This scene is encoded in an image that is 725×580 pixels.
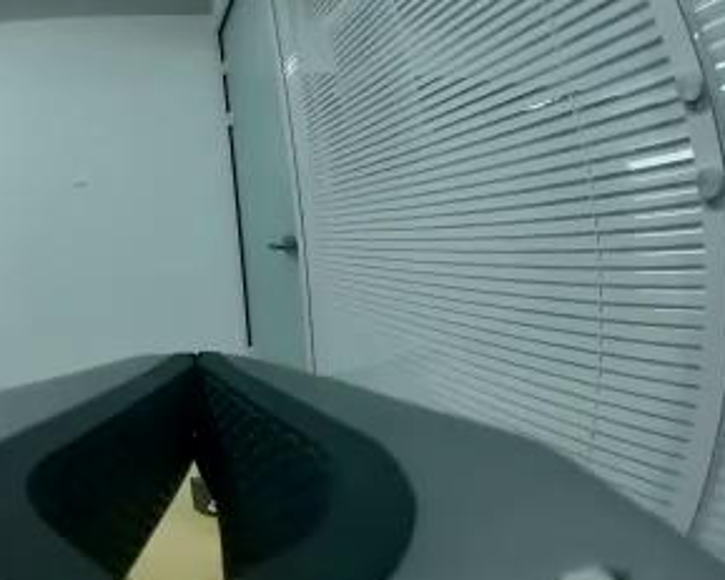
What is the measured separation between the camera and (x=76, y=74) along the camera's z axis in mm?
1464

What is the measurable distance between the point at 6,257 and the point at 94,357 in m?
0.770

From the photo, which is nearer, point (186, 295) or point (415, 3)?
point (415, 3)

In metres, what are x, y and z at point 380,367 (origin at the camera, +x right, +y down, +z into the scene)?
(0.048, 0.200, 1.066)

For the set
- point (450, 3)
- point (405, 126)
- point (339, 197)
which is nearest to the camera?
point (450, 3)

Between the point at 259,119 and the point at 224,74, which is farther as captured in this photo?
the point at 224,74

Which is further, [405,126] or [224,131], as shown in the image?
[224,131]

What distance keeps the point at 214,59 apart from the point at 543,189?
2.040m

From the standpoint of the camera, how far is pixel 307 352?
1402 mm

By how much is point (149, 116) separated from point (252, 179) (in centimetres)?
76.1

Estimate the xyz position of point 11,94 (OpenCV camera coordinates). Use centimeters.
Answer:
(-190.9, -102.0, 129.0)

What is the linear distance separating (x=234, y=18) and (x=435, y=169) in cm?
158.0

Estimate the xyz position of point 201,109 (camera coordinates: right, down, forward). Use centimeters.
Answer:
(-86.6, -101.6, 185.9)

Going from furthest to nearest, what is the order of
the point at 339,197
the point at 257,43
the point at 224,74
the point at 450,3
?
the point at 224,74 → the point at 257,43 → the point at 339,197 → the point at 450,3

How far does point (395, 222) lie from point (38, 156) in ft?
6.370

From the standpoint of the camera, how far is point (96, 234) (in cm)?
170.1

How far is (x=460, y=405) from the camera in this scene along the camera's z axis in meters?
0.844

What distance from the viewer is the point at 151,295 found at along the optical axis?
1.904 metres

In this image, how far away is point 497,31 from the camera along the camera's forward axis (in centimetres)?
57.6

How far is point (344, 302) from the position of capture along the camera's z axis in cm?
117.0

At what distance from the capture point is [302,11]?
1016 mm

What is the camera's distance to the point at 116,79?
1589 millimetres

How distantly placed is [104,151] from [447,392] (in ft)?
6.455
